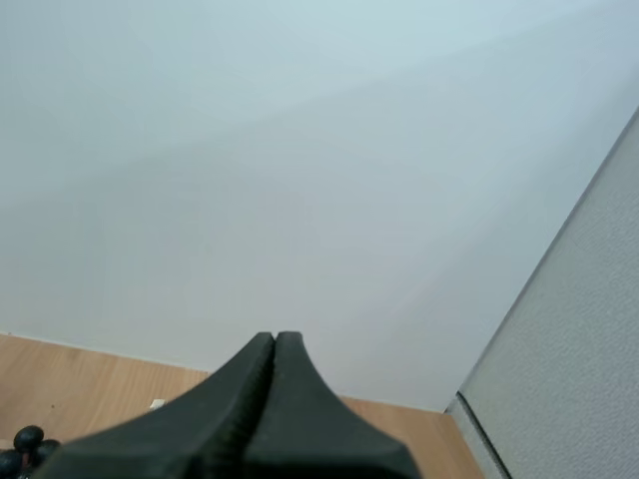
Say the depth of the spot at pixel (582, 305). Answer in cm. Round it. 45 cm
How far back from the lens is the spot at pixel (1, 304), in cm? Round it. 44 cm
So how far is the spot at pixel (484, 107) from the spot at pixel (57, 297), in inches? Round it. 21 in
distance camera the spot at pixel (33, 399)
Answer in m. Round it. 0.40 m
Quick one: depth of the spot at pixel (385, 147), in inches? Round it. 16 in
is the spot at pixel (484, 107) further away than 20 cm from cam yes
